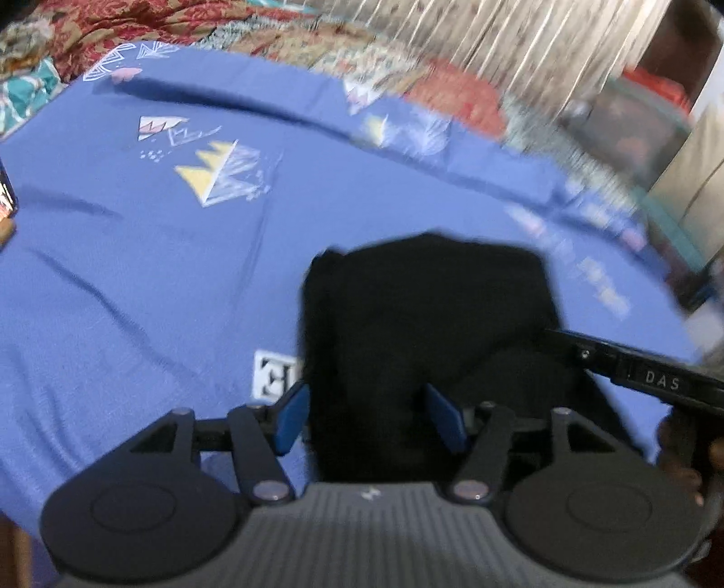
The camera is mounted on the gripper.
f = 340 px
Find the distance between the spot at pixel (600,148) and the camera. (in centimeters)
approximately 97.7 centimeters
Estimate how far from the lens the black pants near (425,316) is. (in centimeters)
approximately 17.7 centimeters
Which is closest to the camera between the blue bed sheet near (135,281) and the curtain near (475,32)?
the blue bed sheet
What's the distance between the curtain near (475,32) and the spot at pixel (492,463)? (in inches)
approximately 58.9 inches
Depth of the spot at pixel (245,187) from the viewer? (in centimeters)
approximately 29.7 centimeters
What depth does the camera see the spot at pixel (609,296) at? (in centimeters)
approximately 44.9 centimeters
